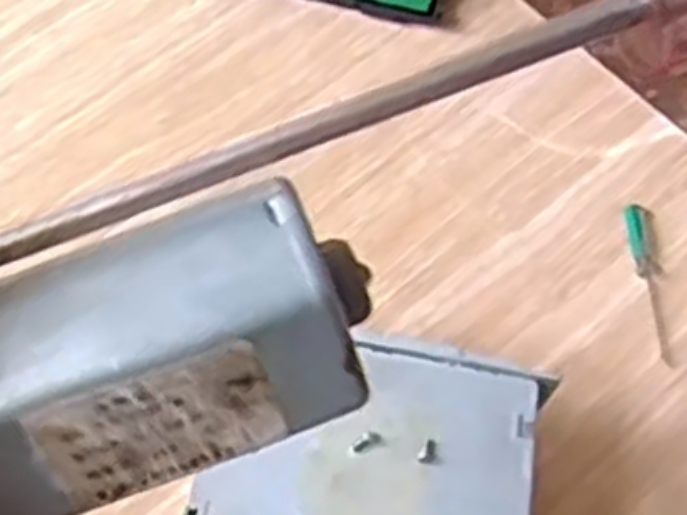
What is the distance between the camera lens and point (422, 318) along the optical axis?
733 millimetres

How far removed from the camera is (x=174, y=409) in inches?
6.23

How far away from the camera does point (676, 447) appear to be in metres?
0.718

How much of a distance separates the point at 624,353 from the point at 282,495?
0.283 metres

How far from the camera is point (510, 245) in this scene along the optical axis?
77.1cm

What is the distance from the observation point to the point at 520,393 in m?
0.610

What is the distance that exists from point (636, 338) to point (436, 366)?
19.8 cm

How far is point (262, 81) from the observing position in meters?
0.791

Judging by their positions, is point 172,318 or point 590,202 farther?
point 590,202

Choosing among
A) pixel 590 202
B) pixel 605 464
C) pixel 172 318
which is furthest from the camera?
pixel 590 202

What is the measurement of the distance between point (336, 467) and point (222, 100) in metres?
0.311

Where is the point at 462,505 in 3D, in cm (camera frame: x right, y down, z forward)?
(6.1, 12.8, 58.8)

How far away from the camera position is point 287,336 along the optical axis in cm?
15.6

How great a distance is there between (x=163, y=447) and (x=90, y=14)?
2.271ft

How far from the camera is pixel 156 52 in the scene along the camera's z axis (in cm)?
79.4

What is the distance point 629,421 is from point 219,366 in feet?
1.972

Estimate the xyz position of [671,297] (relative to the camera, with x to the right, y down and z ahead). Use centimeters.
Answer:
(21.6, 2.5, 75.4)

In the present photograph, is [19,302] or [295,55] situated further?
[295,55]

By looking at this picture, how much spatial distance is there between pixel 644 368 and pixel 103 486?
611mm

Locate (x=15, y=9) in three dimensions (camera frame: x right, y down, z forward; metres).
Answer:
(-0.246, -0.186, 0.799)

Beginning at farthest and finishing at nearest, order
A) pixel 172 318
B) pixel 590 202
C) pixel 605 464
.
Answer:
1. pixel 590 202
2. pixel 605 464
3. pixel 172 318

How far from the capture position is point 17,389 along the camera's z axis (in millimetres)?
150

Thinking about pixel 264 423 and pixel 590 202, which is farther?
pixel 590 202
